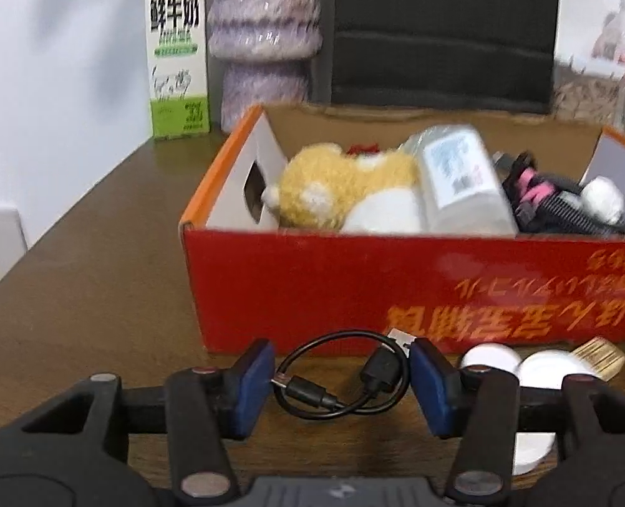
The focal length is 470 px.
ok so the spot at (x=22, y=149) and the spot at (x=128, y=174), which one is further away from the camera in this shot spot at (x=22, y=149)
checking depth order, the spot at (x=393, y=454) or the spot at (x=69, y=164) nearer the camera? spot at (x=393, y=454)
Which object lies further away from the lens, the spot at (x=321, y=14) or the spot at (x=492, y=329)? spot at (x=321, y=14)
